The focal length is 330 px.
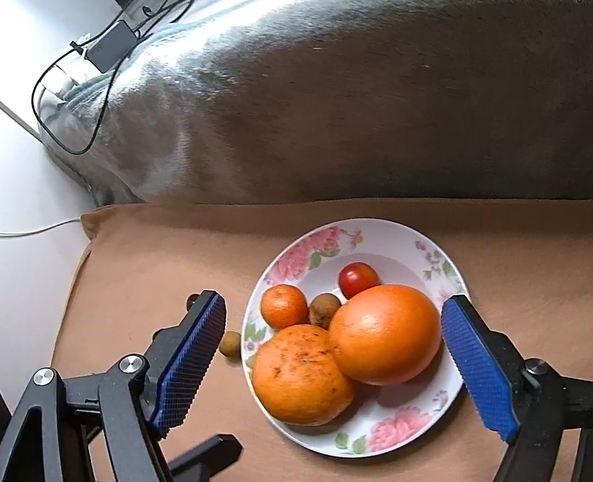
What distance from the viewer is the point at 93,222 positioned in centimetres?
52.4

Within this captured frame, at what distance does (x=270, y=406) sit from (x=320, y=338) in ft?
0.188

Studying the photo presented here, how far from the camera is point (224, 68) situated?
17.8 centimetres

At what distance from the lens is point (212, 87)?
191 mm

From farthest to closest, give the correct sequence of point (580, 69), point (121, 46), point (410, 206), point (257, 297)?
point (121, 46)
point (257, 297)
point (410, 206)
point (580, 69)

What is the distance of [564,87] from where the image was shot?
11.0 centimetres

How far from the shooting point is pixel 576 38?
3.33 inches

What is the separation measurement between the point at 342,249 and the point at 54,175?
0.518 m

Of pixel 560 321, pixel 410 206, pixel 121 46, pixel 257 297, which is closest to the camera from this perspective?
pixel 560 321

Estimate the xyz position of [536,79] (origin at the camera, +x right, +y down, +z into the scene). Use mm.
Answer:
(115, -76, 116)

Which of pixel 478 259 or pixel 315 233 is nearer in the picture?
pixel 478 259

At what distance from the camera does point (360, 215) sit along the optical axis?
0.907 feet

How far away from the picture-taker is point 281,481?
0.735 ft

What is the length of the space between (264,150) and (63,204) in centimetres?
46.6

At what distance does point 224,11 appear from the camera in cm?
17.5

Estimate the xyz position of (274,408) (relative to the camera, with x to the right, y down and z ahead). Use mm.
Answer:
(-16, 106, 192)

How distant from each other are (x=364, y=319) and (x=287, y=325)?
0.260 ft

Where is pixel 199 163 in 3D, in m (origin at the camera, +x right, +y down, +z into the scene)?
(-0.084, -0.064, 0.271)

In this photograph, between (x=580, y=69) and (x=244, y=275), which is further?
(x=244, y=275)

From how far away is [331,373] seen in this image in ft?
0.645

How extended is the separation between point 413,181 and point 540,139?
0.102 metres

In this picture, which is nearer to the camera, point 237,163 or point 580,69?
point 580,69

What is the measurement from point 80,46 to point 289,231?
0.346 metres
